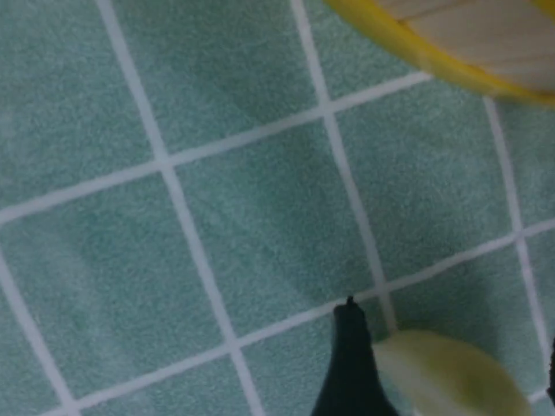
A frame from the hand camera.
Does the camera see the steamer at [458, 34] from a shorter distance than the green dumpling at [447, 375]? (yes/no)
Yes
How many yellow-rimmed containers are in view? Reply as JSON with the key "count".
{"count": 1}
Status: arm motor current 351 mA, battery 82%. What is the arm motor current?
The arm motor current is 351 mA.
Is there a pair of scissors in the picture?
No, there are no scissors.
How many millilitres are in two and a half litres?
2,500 millilitres.
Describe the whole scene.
A green-blue surface with a white grid pattern fills most of the view. Part of a yellow-rimmed container with a pale, wood-like inside shows at the top right. Near the bottom, a pale yellow-green object sits by the dark tips of a gripper.
